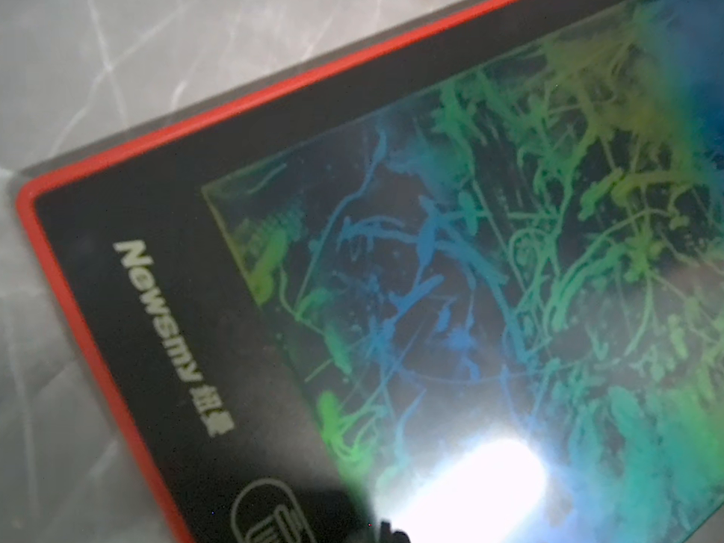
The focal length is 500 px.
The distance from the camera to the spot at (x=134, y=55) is 9 cm.
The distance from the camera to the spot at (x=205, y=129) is 9 cm.
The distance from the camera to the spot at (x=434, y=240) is 11 cm.
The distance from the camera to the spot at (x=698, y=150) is 13 cm.
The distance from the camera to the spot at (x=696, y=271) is 13 cm.
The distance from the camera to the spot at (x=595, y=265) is 12 cm.
